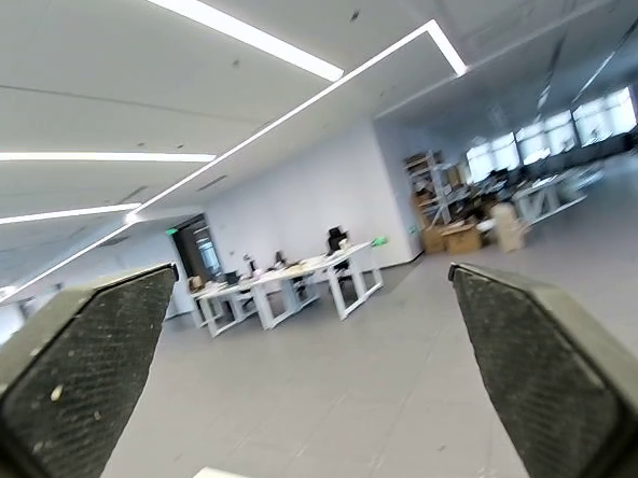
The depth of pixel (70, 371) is 6.6 cm.
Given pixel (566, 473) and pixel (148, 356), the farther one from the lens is pixel (148, 356).
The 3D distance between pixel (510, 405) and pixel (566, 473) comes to 1.7 cm.
